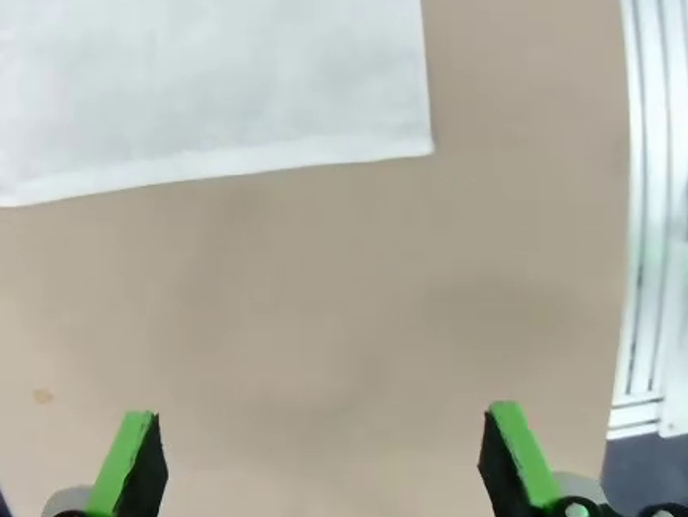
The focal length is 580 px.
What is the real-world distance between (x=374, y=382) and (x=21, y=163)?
1.070ft

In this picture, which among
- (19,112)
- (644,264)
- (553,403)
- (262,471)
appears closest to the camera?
(19,112)

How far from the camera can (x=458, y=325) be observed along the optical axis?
0.42 metres

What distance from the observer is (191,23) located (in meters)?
0.37

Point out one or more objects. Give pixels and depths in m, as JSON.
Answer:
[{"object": "white towel", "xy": [189, 21], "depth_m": 0.366}]

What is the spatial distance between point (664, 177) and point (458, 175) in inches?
11.02

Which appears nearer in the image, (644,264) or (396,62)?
(396,62)

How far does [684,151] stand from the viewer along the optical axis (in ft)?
1.68

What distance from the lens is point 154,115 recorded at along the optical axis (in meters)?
0.39

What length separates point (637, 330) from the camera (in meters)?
0.57

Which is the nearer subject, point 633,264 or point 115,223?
point 115,223

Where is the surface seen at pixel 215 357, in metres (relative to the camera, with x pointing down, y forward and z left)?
(0.077, 0.438, 0.100)

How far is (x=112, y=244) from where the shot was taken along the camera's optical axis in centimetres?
41.4

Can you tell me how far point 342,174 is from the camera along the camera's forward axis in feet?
1.29

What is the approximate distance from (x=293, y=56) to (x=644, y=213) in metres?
0.39

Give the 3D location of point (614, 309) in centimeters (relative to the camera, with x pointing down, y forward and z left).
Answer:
(3.9, 41.5, -21.0)

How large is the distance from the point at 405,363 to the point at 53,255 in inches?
11.45

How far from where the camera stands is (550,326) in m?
0.42
